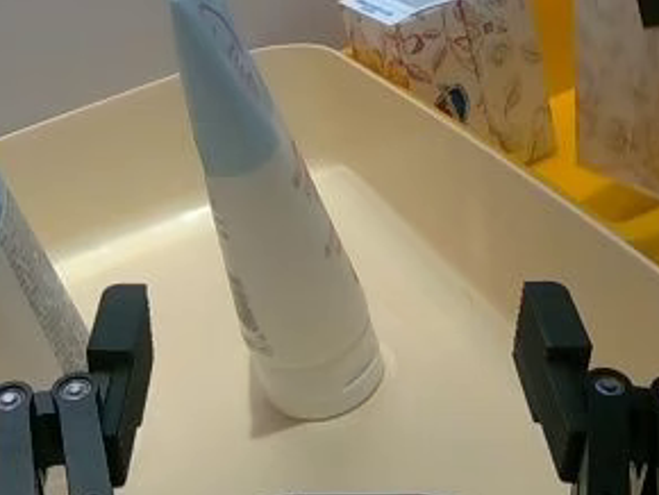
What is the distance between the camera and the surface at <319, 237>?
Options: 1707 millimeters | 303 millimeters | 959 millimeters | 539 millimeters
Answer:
303 millimeters
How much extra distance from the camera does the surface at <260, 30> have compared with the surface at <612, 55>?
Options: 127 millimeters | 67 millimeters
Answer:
127 millimeters
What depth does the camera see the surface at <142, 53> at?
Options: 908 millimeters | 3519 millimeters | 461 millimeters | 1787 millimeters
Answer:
461 millimeters
